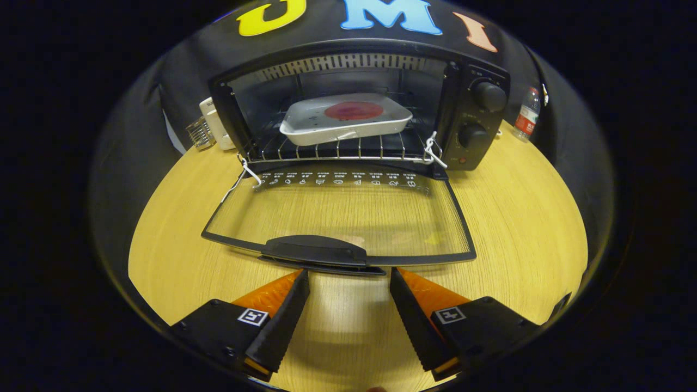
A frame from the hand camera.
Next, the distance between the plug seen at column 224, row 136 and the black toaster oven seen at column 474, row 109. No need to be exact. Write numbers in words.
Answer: Forty-three centimetres
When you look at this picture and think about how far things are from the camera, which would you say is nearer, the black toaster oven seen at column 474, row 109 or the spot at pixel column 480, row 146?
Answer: The black toaster oven seen at column 474, row 109
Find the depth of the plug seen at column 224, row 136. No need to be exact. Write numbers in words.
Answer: Twenty-eight centimetres
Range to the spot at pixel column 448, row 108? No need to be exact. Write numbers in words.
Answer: Thirteen centimetres
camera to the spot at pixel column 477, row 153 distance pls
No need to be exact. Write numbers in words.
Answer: Eighteen centimetres
